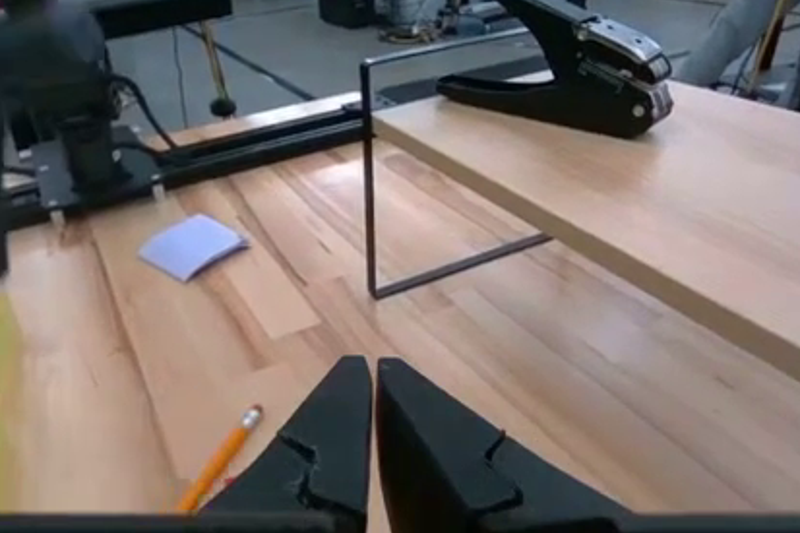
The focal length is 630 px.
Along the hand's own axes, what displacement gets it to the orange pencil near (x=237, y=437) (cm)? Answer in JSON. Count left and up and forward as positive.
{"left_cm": 5.9, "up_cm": -16.4, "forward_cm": 22.0}
